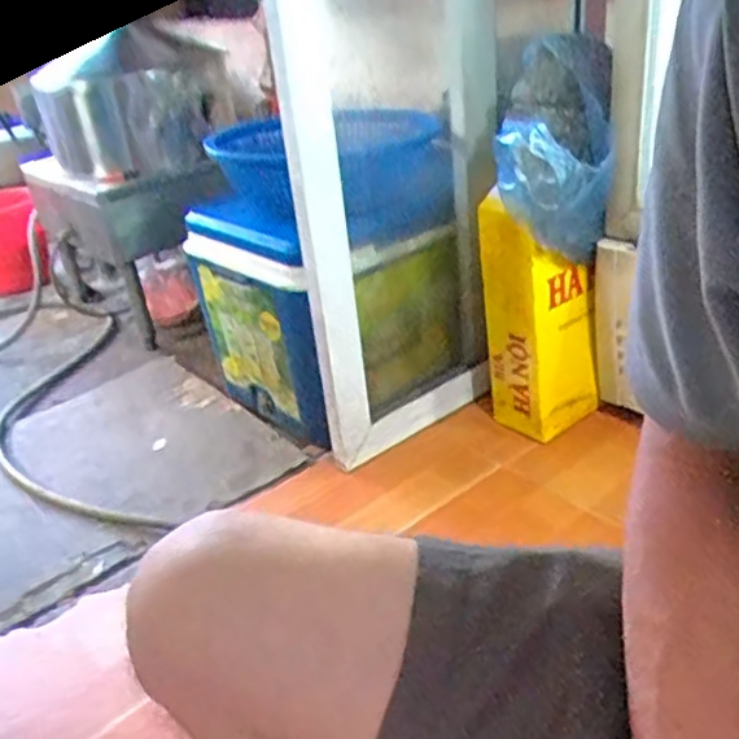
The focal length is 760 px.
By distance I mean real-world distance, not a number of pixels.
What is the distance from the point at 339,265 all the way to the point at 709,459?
782 mm

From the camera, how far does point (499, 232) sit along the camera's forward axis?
111.9cm

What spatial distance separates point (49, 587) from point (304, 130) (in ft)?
2.454

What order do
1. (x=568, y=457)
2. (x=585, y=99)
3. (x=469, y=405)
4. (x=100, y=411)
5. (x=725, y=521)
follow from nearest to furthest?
(x=725, y=521)
(x=585, y=99)
(x=568, y=457)
(x=469, y=405)
(x=100, y=411)

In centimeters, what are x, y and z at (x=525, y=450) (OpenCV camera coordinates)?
(25.5, 13.2, 123.2)

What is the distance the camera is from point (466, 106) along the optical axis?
3.804ft

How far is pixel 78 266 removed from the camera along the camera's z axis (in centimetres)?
205.3

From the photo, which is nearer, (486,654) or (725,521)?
(725,521)

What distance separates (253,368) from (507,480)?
0.491 metres

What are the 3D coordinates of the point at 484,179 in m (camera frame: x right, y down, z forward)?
(0.191, -0.317, 1.259)

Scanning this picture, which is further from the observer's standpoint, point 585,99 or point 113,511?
point 113,511

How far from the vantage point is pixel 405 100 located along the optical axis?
1.225 meters

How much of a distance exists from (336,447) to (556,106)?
62.0 cm

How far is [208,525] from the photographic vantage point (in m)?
0.418

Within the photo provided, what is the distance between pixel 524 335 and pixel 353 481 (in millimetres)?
359

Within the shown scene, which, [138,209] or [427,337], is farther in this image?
[138,209]

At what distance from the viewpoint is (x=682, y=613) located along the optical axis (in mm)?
347

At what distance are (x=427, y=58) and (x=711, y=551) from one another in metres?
1.125

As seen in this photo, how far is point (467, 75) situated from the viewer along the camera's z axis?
1.140m

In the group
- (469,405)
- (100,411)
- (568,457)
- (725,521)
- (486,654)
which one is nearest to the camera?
(725,521)

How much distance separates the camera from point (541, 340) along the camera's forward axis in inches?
45.98

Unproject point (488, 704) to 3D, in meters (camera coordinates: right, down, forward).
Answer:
(0.063, 0.177, 0.399)

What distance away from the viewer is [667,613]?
0.351m
